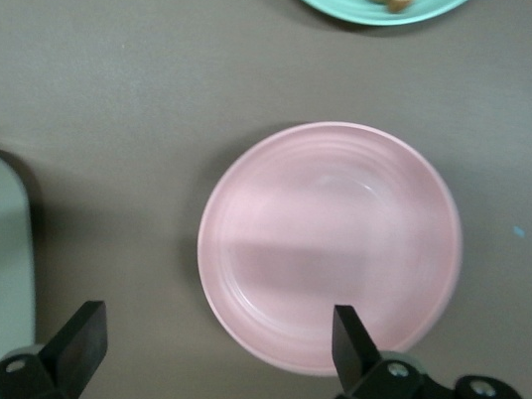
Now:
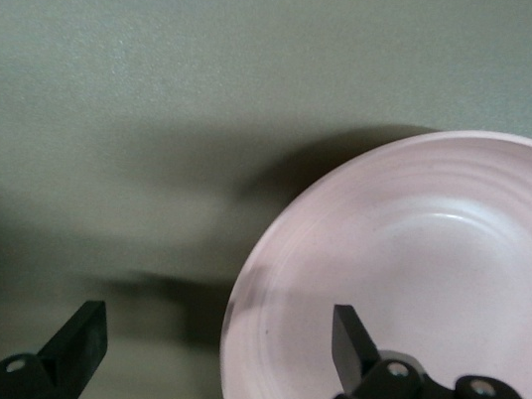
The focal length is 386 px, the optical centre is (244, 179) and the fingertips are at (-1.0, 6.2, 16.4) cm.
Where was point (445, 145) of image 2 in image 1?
[316, 131]
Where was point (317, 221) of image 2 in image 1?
[248, 181]
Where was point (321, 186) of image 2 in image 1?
[245, 158]
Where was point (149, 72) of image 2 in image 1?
[150, 101]
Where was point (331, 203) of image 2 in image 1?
[255, 169]
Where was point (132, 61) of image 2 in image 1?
[141, 95]
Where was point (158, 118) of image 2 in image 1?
[156, 127]
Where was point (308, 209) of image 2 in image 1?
[240, 173]
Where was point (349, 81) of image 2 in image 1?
[265, 99]
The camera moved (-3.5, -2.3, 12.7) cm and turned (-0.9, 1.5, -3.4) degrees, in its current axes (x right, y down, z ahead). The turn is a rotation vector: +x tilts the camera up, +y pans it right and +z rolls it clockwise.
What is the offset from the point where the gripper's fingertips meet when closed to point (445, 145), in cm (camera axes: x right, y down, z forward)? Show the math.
Same point in image 1: (316, 131)
Lens distortion: small
Without the rotation = (316, 131) rotated by (0.9, -1.5, 3.4) degrees = (309, 129)
Shift in x = 309 - 445 = -136 px
Pixels from centre = 309 - 244 = 65 px
Depth = (focal length * move right - pixels from centre * move ahead) / shift = (386 * (-3.5) - 65 * 12.7) / (-136) = (-1351 - 825.5) / (-136) = -2176.5 / (-136) = 16.0 cm
Right of the camera = (x - centre x) * depth / focal length = (445 - 244) * 16.0 / 386 = 8.3 cm
Down from the camera = (y - centre y) * depth / focal length = (145 - 179) * 16.0 / 386 = -1.4 cm
From the fingertips = (right, down, depth) - fingertips = (8.3, -1.4, 16.0) - (-1.0, 6.2, 16.4) = (9.3, -7.6, -0.4) cm
Is that point where the fingertips would close? no
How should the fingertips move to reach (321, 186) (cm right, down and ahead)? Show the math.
Same point in image 1: (245, 158)
Lens distortion: small
Without the rotation = (245, 158) rotated by (0.9, -1.5, 3.4) degrees = (236, 152)
Shift in x = 236 - 321 = -85 px
Pixels from centre = 236 - 244 = -8 px
Depth = (focal length * move right - pixels from centre * move ahead) / shift = (386 * (-3.5) - (-8) * 12.7) / (-85) = (-1351 - (-101.6)) / (-85) = -1249.4 / (-85) = 14.7 cm
Right of the camera = (x - centre x) * depth / focal length = (321 - 244) * 14.7 / 386 = 2.9 cm
Down from the camera = (y - centre y) * depth / focal length = (186 - 179) * 14.7 / 386 = 0.3 cm
From the fingertips = (right, down, depth) - fingertips = (2.9, 0.3, 14.7) - (-1.0, 6.2, 16.4) = (3.9, -5.9, -1.7) cm
Is that point where the fingertips would close? no
